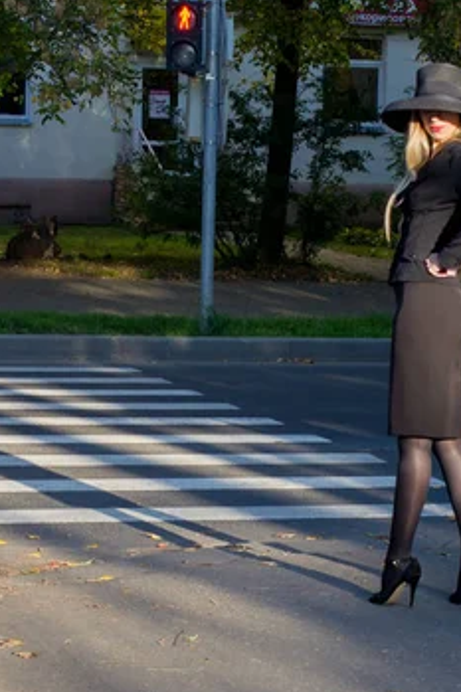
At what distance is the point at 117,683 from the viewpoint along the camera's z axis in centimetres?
540

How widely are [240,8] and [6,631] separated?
1919 centimetres

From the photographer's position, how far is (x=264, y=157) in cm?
2538

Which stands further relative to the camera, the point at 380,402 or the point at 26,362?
the point at 26,362

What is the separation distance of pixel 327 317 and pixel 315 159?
6.37m

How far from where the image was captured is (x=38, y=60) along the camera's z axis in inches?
946

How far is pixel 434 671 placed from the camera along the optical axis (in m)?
5.57

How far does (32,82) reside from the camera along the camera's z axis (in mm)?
27420

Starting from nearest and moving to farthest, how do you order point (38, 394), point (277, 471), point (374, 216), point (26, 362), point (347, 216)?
1. point (277, 471)
2. point (38, 394)
3. point (26, 362)
4. point (347, 216)
5. point (374, 216)

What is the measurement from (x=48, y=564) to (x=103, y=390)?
641 centimetres

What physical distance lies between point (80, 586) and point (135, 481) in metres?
2.65

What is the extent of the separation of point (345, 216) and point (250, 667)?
65.2ft

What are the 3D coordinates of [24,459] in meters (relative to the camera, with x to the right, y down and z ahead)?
(-1.18, 0.65, 10.08)

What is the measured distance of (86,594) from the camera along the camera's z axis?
21.6 ft

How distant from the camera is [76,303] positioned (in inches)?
804

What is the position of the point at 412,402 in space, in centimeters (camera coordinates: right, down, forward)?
(64, 20, 622)

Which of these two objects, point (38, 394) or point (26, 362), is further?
point (26, 362)

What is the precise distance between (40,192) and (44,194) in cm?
9

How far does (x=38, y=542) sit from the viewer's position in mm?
7753

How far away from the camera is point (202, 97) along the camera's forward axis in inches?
694

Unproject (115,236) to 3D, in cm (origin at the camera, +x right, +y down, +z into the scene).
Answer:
(-205, -197, 3142)

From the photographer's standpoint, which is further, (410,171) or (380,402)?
(380,402)

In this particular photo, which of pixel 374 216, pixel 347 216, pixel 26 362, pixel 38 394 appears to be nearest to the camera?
pixel 38 394
